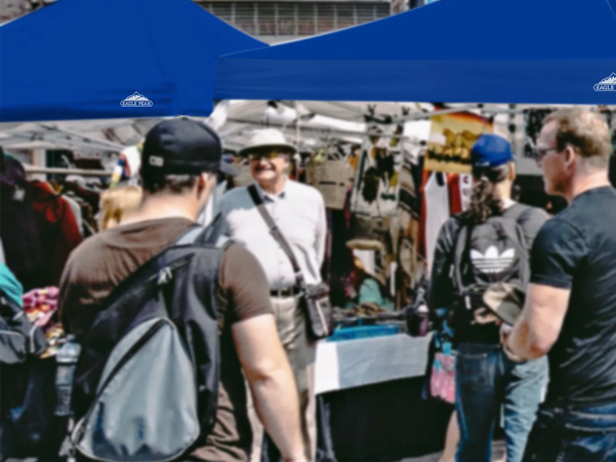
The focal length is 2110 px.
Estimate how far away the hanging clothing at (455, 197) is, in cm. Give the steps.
Edges: (453, 173), (456, 213)
Physical size ≈ 27.7 cm
Size in the image = √((456 − 453)² + (213 − 173)²) = 40 px
Depth = focal length × physical size / size in the image = 2110 × 27.7 / 40 = 1461.2 cm
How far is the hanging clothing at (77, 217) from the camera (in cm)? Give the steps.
Edges: (60, 194), (82, 238)
Physical size ≈ 33.0 cm
Size in the image = √((82 − 60)² + (238 − 194)²) = 49 px
Depth = focal length × physical size / size in the image = 2110 × 33.0 / 49 = 1421.0 cm
